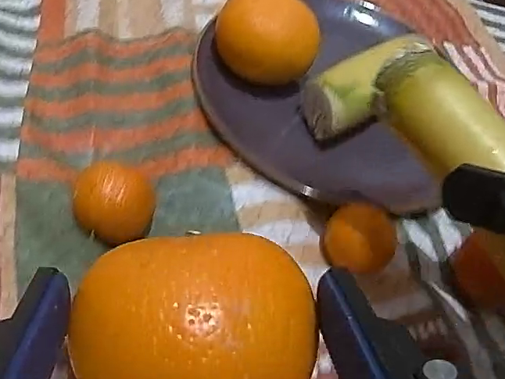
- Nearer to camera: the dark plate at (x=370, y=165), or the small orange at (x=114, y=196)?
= small orange
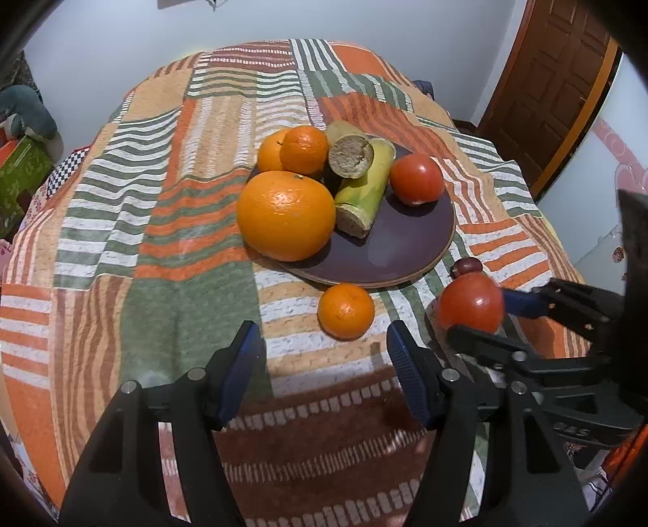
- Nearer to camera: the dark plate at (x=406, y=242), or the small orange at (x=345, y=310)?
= small orange
